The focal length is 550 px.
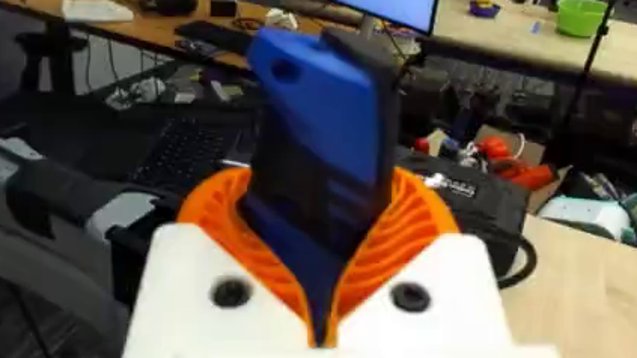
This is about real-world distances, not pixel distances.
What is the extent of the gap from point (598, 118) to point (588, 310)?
1.988 metres

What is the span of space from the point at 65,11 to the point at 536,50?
166.6cm

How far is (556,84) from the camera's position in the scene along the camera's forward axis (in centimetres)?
277.1

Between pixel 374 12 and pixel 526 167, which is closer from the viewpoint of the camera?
pixel 526 167

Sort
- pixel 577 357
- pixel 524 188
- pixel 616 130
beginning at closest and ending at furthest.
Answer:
pixel 577 357, pixel 524 188, pixel 616 130

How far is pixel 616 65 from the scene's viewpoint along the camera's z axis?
204.3 cm

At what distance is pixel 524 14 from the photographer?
254.1cm

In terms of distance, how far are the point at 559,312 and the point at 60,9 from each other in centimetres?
164.6

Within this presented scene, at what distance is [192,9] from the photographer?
1.828 meters

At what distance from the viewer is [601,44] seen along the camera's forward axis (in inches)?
89.21

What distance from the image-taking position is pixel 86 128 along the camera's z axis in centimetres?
169.5

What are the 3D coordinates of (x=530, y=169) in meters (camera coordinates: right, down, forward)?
(0.425, -0.021, 1.120)

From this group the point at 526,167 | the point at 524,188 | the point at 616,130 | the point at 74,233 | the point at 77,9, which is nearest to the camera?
the point at 74,233

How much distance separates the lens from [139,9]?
179.1cm

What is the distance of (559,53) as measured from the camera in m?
2.094

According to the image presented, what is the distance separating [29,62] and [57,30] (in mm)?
147

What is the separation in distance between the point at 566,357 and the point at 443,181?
0.272 m

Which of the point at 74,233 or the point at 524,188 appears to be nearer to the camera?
the point at 74,233

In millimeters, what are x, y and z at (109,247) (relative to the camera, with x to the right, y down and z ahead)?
(-147, 48, 387)

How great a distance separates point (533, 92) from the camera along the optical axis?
3141mm

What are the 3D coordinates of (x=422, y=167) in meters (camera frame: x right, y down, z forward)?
(0.153, -0.017, 0.823)

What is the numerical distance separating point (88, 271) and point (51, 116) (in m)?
1.504

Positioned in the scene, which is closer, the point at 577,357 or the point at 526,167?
the point at 577,357
